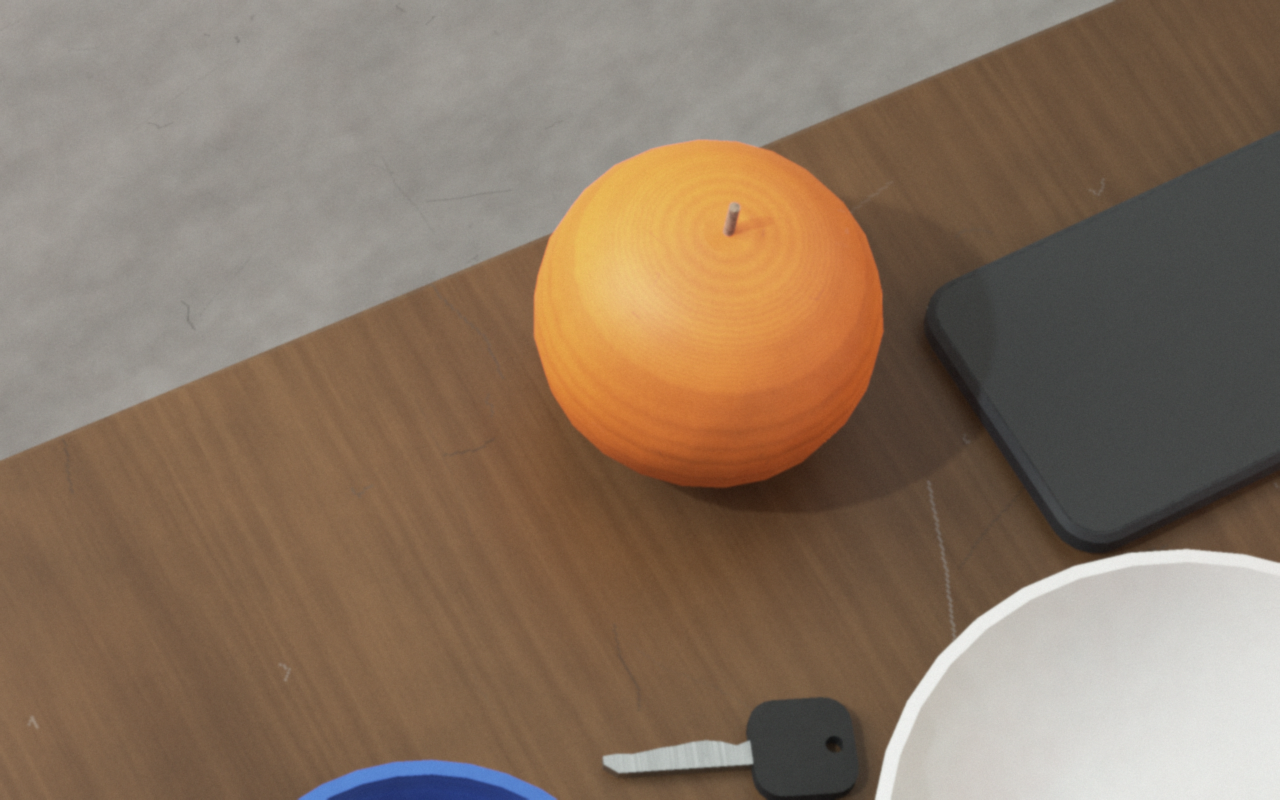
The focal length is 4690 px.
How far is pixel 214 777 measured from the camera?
100.2 cm

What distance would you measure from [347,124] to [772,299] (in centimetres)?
52.8

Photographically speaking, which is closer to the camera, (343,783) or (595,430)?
(343,783)

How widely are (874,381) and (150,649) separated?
177mm

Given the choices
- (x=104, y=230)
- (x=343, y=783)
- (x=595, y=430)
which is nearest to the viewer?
(x=343, y=783)

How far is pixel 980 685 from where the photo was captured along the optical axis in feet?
3.307

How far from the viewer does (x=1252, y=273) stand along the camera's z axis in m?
1.082

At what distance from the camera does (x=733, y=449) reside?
1.006m

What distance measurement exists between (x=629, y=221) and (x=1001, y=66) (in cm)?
14.6

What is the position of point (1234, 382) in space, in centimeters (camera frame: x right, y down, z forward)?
(13.5, -0.4, 106.7)

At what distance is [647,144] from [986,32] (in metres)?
0.144

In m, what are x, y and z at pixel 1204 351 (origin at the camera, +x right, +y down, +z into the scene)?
(0.129, -0.011, 1.071)

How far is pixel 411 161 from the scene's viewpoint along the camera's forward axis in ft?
5.080

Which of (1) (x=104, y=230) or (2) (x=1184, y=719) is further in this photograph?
(1) (x=104, y=230)

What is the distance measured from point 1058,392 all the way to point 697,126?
58.5cm

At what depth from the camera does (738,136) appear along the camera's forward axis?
65.25 inches

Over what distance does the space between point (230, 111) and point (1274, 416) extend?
0.488 metres

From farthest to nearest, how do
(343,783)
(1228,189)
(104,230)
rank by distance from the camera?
(104,230) > (1228,189) > (343,783)

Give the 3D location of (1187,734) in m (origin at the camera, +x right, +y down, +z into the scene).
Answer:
(0.120, 0.073, 1.027)

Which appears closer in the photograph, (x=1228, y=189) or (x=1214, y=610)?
(x=1214, y=610)

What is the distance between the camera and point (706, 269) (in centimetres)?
99.5

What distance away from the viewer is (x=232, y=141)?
58.12 inches

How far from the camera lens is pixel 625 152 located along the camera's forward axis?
1623mm
